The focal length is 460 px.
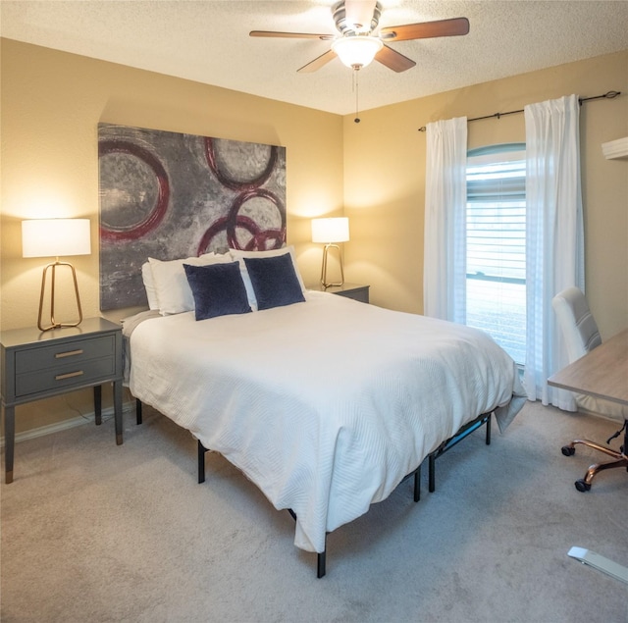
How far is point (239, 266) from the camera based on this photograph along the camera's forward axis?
366cm

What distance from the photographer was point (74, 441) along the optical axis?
3086 mm

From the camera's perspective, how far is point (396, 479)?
6.40ft

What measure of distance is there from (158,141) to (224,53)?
0.84 meters

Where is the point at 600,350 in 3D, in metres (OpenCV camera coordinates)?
(1.46, 0.20, 2.32)

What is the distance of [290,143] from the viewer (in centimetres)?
452

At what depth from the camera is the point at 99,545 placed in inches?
82.2

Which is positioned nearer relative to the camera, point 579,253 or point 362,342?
point 362,342

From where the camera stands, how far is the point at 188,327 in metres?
2.95

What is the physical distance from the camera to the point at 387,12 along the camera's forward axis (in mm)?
2566

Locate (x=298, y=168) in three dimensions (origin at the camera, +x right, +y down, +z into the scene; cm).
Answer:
(-15, -145, 462)

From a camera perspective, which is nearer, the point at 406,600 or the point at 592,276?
the point at 406,600

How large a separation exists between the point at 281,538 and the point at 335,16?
2683 millimetres

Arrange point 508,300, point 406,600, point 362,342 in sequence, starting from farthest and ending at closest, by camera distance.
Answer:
1. point 508,300
2. point 362,342
3. point 406,600

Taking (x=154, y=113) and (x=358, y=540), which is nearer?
(x=358, y=540)

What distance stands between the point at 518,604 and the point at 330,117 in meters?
4.52

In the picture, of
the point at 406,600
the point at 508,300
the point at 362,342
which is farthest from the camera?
the point at 508,300

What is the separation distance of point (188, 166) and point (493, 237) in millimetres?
2649

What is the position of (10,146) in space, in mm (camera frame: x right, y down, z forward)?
(-1938, -1052, 2914)

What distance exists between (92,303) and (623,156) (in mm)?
3824

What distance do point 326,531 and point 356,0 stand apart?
7.85 ft

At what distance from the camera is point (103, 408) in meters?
3.47

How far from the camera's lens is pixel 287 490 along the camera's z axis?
1896 mm
